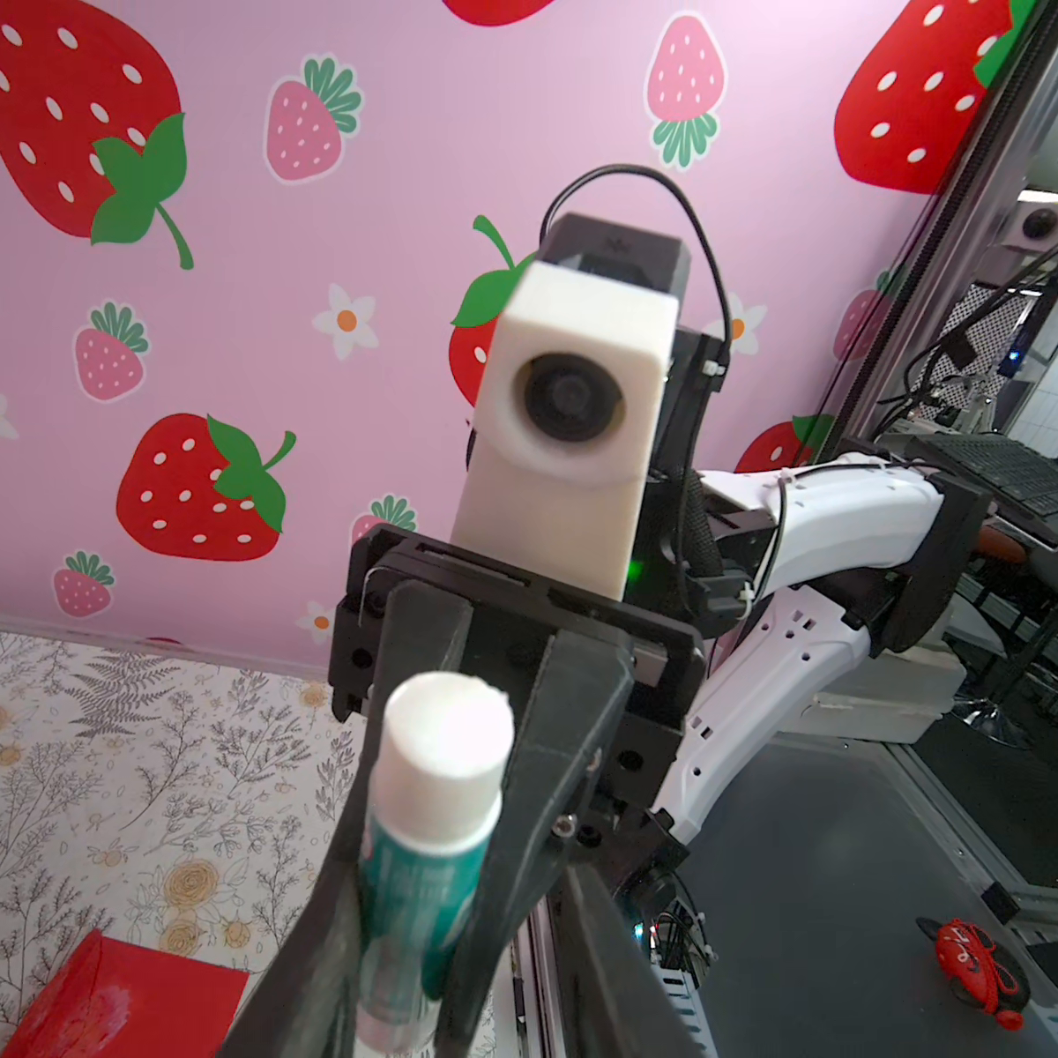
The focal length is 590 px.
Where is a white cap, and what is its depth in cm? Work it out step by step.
Location: (435, 799)
Endpoints: (379, 751), (503, 774)
Size in the image = √((503 − 379)² + (774 − 751)²) = 126 px
True size ≈ 1.7 cm
Distance = focal length × true size / size in the image = 590 × 1.7 / 126 = 8.0 cm
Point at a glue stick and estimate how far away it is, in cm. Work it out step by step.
Location: (447, 736)
Endpoints: (361, 852), (478, 873)
Size in the image = √((478 − 361)² + (873 − 852)²) = 119 px
True size ≈ 1.7 cm
Distance = focal length × true size / size in the image = 590 × 1.7 / 119 = 8.4 cm
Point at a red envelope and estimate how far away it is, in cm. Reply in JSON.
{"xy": [130, 1001], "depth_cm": 38.8}
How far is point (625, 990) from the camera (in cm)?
6.7
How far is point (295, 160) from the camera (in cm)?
49.7
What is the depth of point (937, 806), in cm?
70.7
